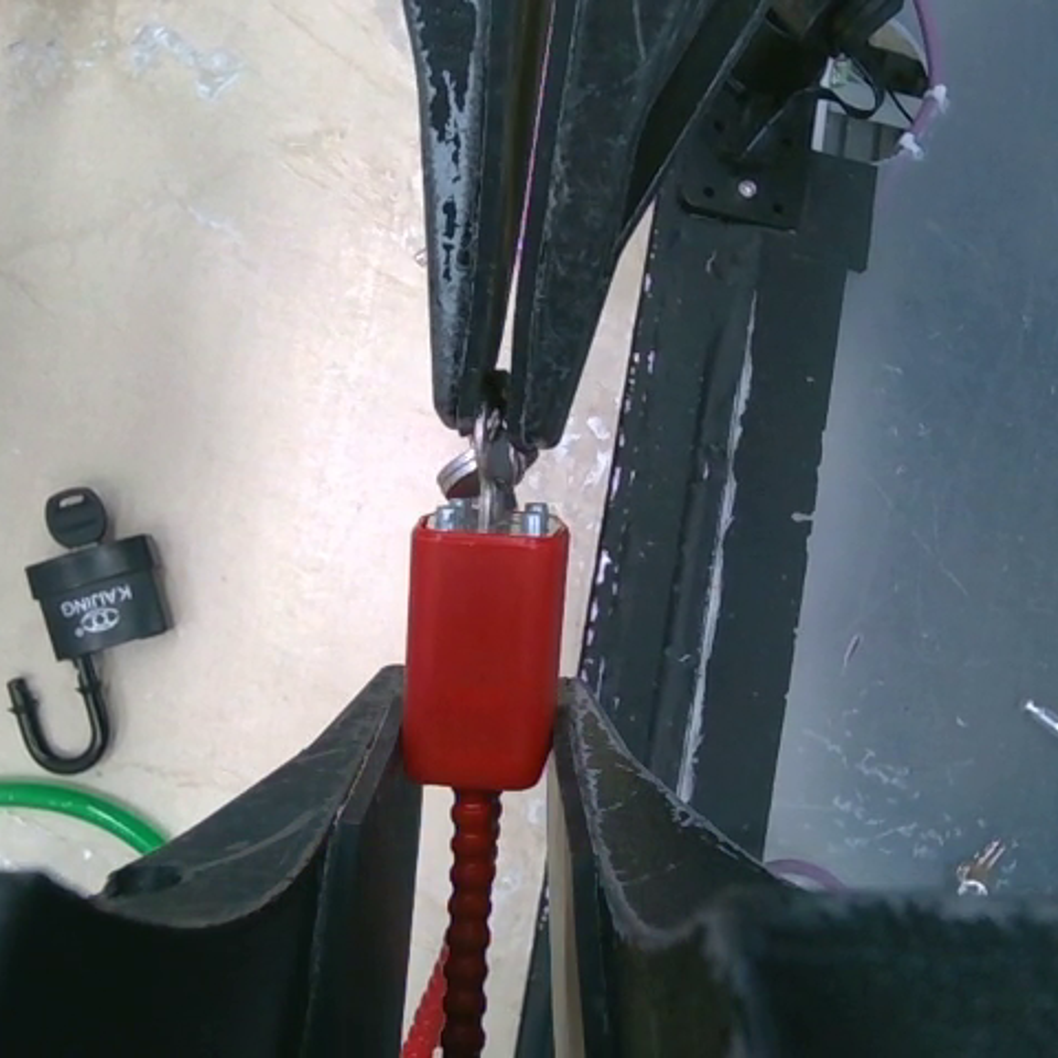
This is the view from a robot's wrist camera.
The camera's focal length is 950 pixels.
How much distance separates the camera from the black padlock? I'd say 43.8 cm.
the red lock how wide I'd put it at 1.8 cm.
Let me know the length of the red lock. Maybe 3.0 cm.
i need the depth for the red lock That's 10.9 cm.
